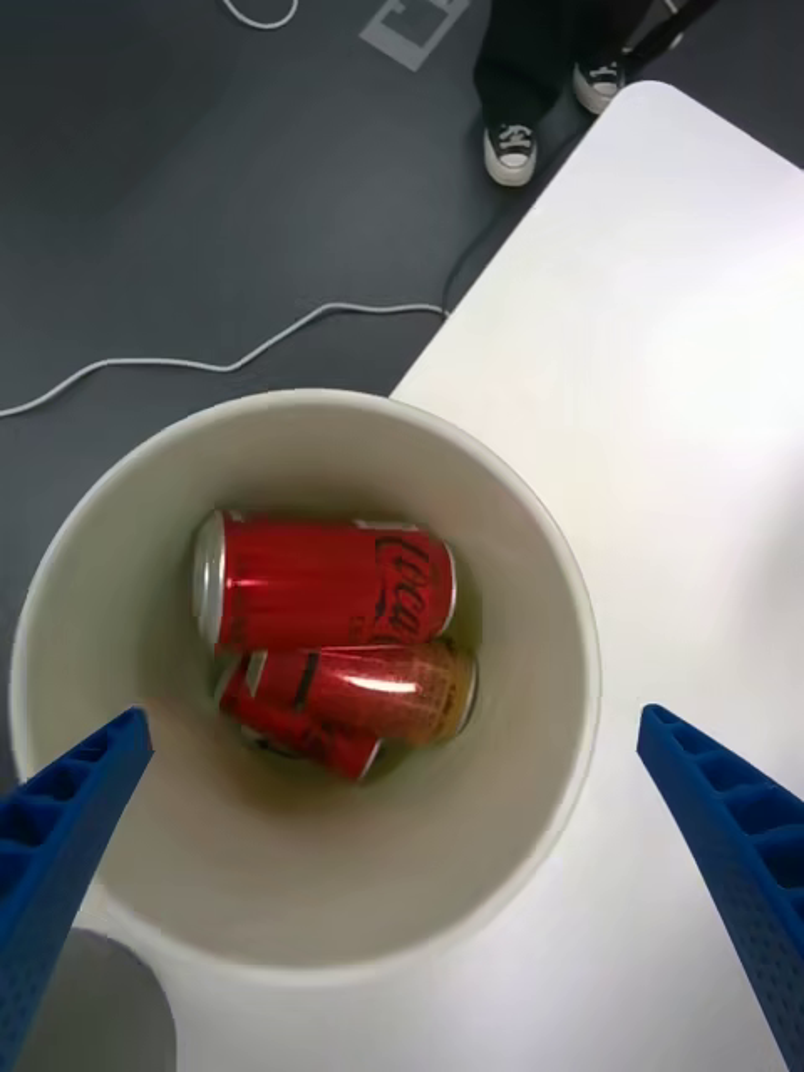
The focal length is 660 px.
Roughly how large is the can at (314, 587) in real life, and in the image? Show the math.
True span ≈ 12.6 cm
Edges: (194, 578), (454, 598)
Apparent span = √((454 - 194)² + (598 - 578)²) = 261 px
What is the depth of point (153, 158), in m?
1.341
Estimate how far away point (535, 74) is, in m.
1.286
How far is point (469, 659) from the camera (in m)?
0.380
